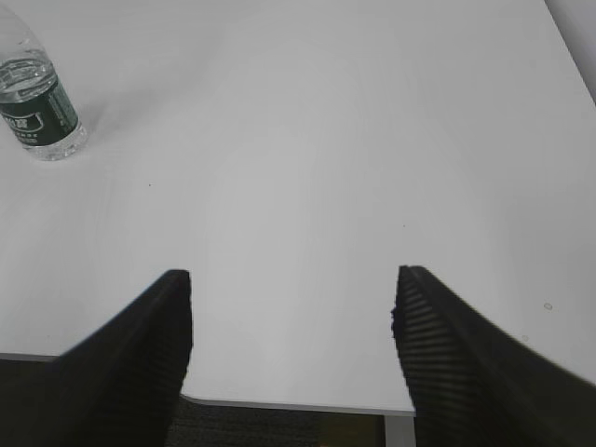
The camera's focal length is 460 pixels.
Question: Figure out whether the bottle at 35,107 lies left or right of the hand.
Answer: With respect to the fingers, the bottle at 35,107 is located on the left.

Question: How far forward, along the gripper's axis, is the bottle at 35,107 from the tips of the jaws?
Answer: Counting only the direction the gripper points, the bottle at 35,107 is ahead of the jaw tips by 29.3 centimeters.

